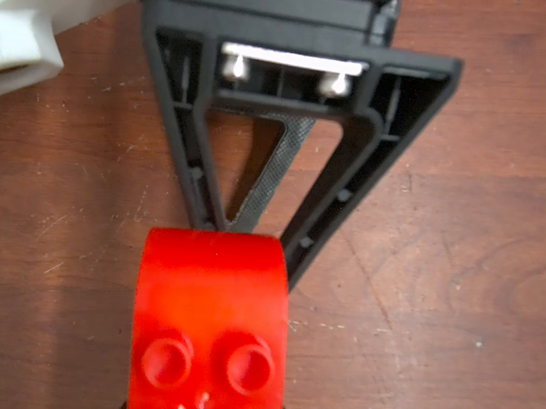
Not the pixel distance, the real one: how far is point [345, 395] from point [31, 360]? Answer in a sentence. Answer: The segment joining point [345, 395] and point [31, 360] has a length of 15.2 cm.
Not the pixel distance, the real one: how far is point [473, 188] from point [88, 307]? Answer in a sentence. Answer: The segment joining point [473, 188] and point [88, 307] has a length of 19.4 cm.
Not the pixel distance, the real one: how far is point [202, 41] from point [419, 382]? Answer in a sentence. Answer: The segment joining point [202, 41] and point [419, 382] has a length of 16.9 cm.
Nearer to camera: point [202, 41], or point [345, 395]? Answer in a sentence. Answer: When point [202, 41] and point [345, 395] are compared by distance to the camera, the closer is point [202, 41].
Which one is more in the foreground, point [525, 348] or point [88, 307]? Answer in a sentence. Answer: Depth-wise, of point [525, 348] and point [88, 307], the nearer is point [88, 307].
